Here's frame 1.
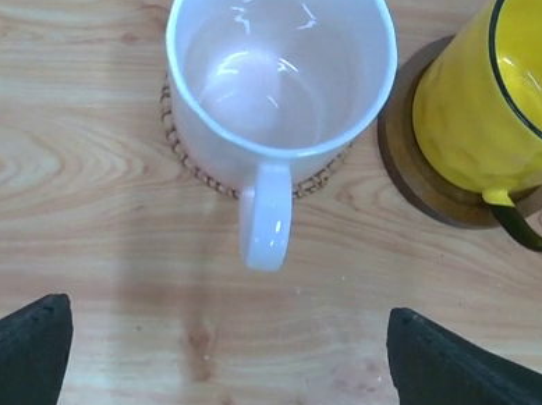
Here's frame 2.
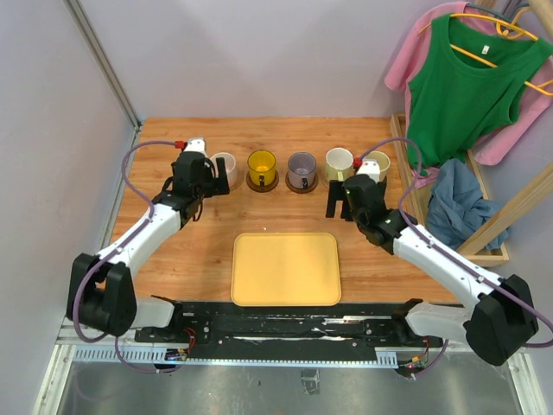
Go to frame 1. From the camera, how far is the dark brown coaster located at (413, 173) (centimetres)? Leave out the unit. 29.8
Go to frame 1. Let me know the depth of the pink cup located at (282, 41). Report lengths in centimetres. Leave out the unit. 28.5
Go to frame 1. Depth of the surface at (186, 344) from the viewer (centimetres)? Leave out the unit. 27.4
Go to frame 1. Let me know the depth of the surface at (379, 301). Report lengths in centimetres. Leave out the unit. 29.4
